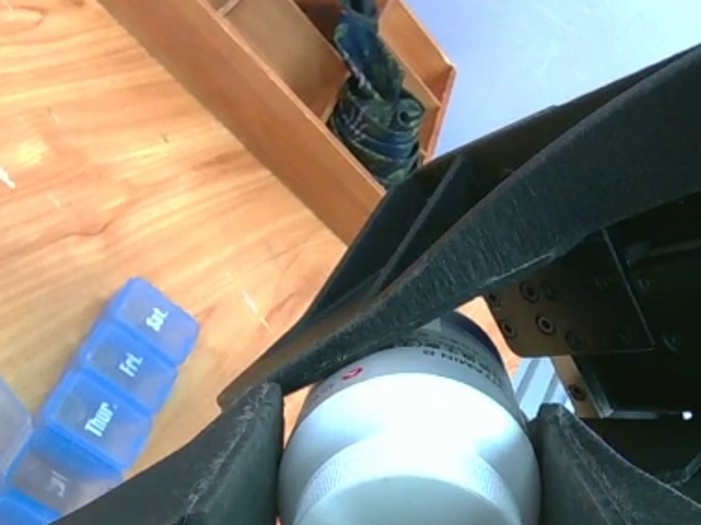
Question: distance camera the spot at (x=664, y=268)
Answer: 0.148 metres

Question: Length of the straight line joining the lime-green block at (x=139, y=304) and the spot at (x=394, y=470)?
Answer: not visible

Question: Give a pixel on a pill organizer, and its distance along the optical axis in m.
Answer: (x=91, y=414), 0.289 metres

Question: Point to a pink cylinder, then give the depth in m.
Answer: can't see any pink cylinder

Question: How far apart are the spot at (x=143, y=86) and the spot at (x=366, y=522) in real space, point to point?
Answer: 0.379 metres

